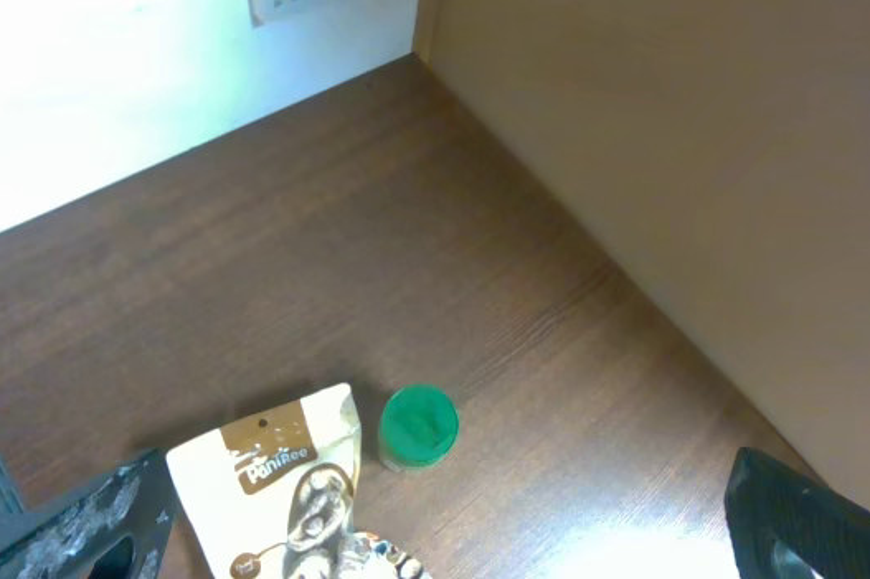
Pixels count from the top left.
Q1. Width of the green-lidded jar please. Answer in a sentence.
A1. The green-lidded jar is approximately 6.5 cm in width.

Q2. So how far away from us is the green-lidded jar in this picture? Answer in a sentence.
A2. The camera's distance to the green-lidded jar comes out to 45.2 cm.

